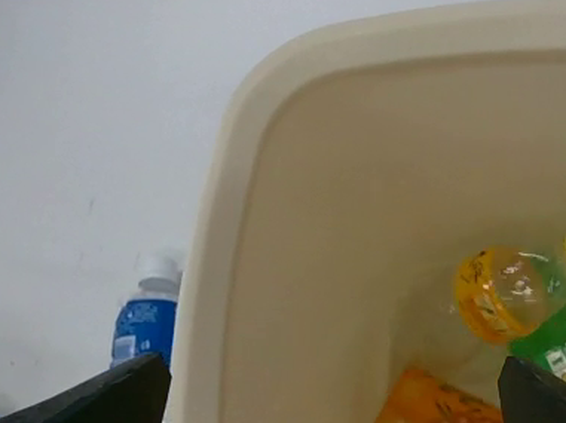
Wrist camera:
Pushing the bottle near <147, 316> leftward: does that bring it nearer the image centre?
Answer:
no
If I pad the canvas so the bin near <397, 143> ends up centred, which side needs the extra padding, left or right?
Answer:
right
